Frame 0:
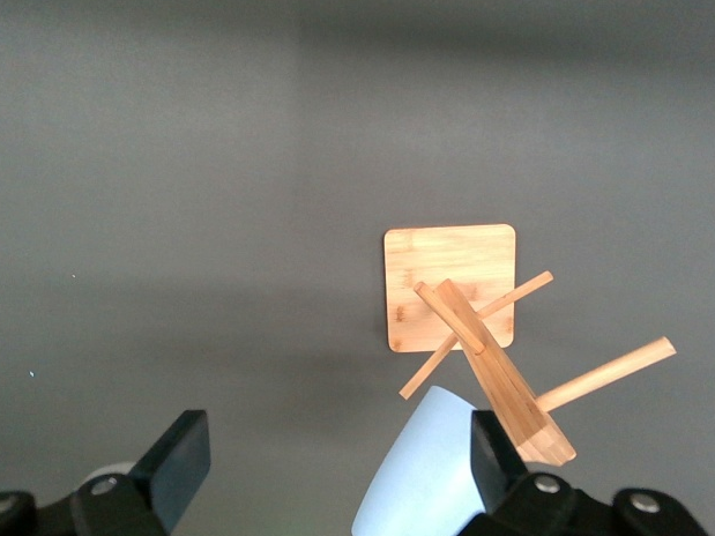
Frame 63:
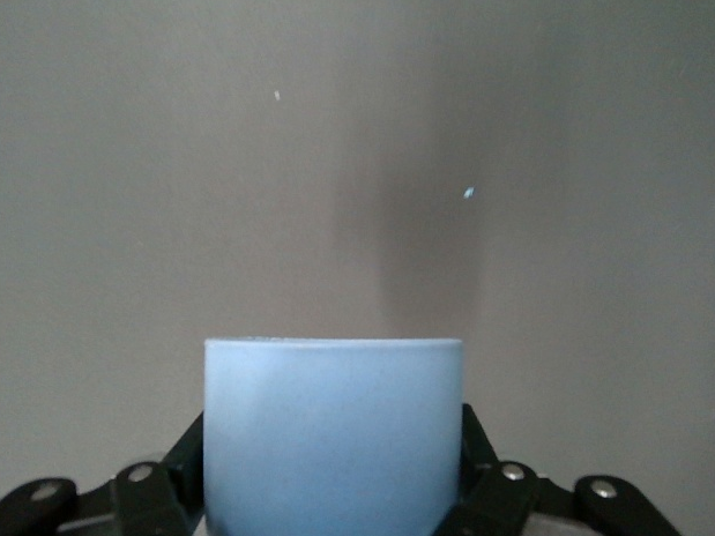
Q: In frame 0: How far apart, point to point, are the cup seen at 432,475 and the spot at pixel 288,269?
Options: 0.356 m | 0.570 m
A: 0.356 m
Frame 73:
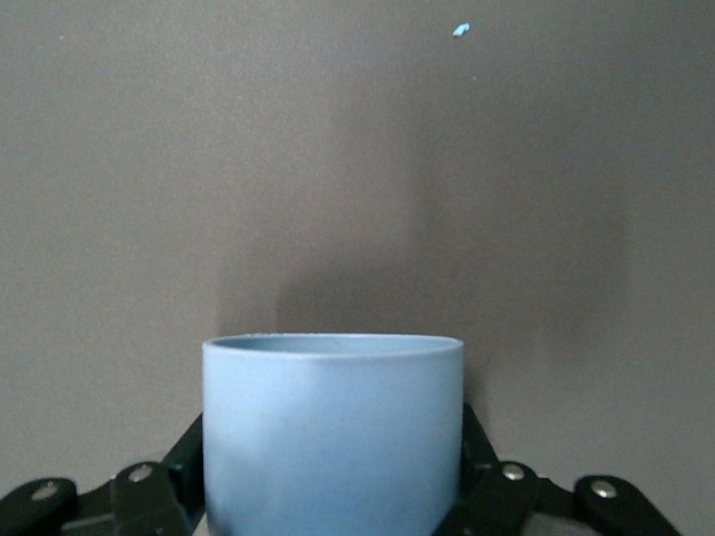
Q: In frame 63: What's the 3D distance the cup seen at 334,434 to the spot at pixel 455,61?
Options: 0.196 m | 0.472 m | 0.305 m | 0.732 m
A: 0.305 m
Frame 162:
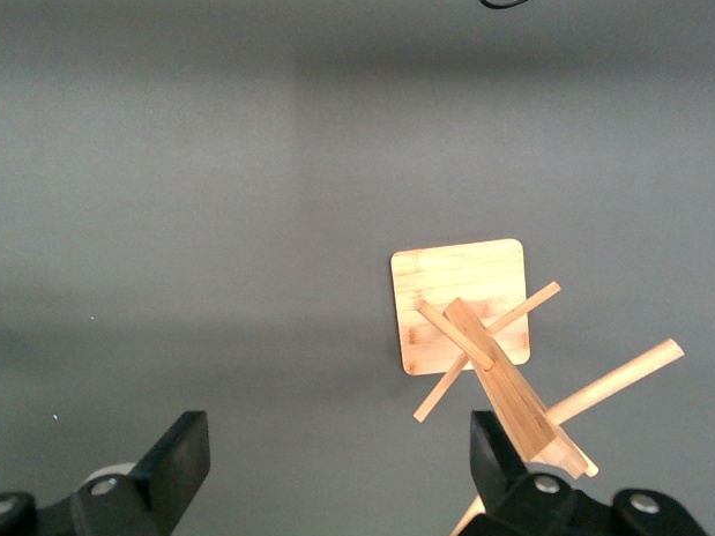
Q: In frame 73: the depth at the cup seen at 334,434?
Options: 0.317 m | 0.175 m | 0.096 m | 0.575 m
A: 0.096 m
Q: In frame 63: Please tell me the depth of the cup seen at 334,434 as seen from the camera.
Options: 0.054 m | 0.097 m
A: 0.097 m
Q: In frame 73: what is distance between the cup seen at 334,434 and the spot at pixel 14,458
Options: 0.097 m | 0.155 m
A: 0.155 m
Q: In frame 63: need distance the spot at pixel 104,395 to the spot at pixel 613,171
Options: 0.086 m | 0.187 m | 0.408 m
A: 0.408 m
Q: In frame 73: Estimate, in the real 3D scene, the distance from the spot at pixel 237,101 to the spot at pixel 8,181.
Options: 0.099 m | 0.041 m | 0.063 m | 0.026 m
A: 0.099 m
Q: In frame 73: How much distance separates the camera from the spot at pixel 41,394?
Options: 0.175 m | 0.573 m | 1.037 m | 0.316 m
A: 0.175 m
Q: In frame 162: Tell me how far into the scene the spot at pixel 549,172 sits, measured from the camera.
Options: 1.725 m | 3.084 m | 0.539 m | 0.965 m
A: 0.539 m
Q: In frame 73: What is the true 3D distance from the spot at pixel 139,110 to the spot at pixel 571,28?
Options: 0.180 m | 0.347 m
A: 0.180 m
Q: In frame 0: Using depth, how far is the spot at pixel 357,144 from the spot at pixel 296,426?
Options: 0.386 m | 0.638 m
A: 0.386 m
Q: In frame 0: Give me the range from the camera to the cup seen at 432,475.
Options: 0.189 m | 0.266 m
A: 0.266 m
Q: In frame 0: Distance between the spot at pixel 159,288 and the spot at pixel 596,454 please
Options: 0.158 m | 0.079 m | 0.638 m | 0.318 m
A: 0.638 m
